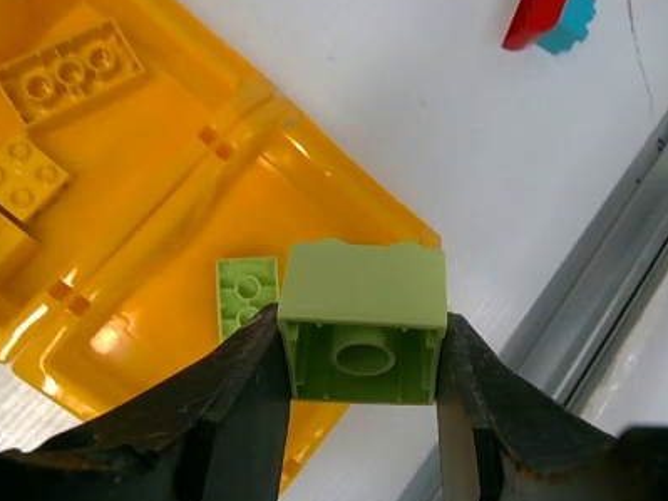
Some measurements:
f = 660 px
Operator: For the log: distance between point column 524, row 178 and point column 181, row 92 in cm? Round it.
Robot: Point column 524, row 178 and point column 181, row 92 are 22 cm apart.
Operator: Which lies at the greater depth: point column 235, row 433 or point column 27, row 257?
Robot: Given point column 235, row 433 and point column 27, row 257, the farther one from the lens is point column 27, row 257.
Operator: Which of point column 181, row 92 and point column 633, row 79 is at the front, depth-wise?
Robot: Looking at point column 181, row 92 and point column 633, row 79, what sits nearer the lens is point column 181, row 92.
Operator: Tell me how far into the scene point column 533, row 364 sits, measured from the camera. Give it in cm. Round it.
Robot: Looking through the camera, point column 533, row 364 is about 41 cm away.
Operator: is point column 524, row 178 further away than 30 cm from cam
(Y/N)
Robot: Y
